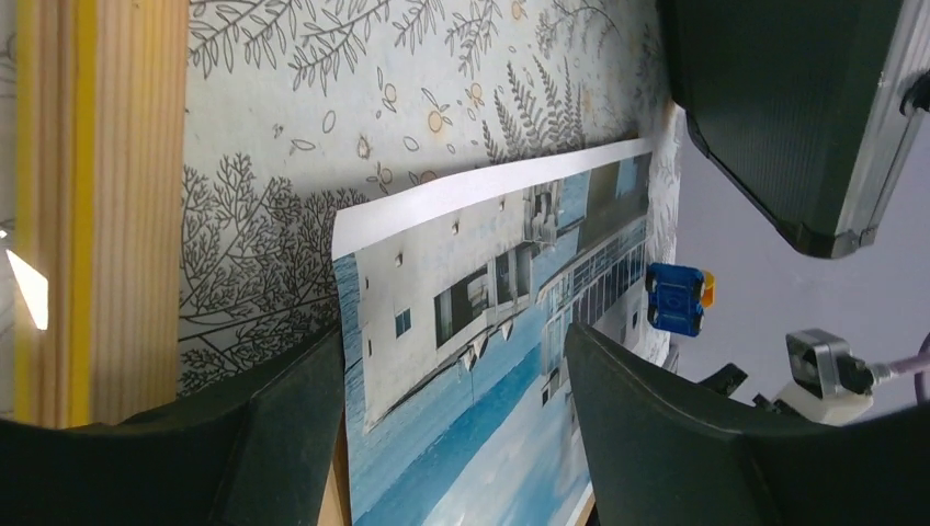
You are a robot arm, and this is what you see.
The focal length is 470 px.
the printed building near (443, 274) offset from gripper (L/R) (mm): 7 left
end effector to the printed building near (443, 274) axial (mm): 38
